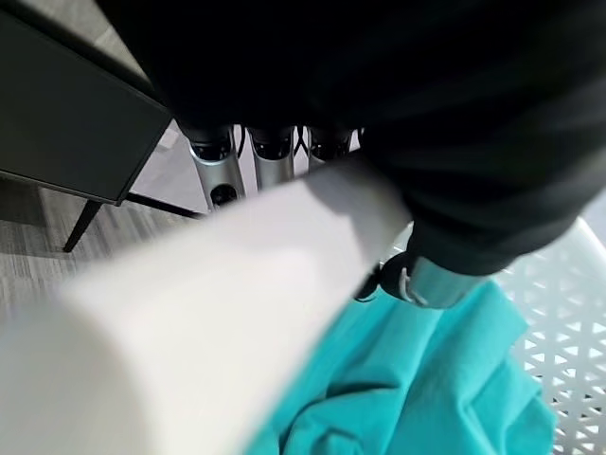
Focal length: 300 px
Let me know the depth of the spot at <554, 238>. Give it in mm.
about 64 millimetres
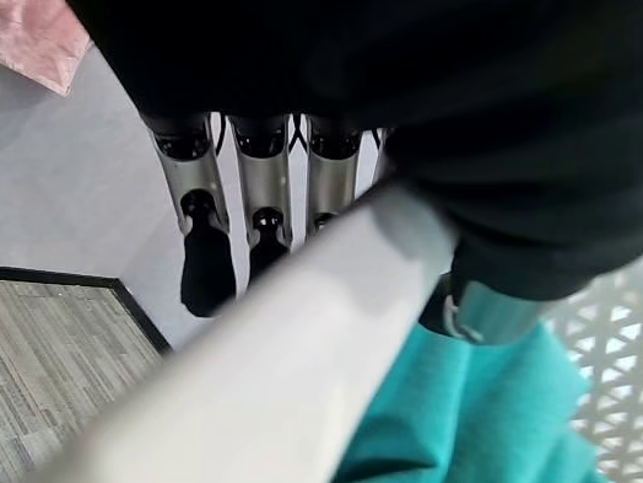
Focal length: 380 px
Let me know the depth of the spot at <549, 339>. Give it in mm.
about 132 millimetres
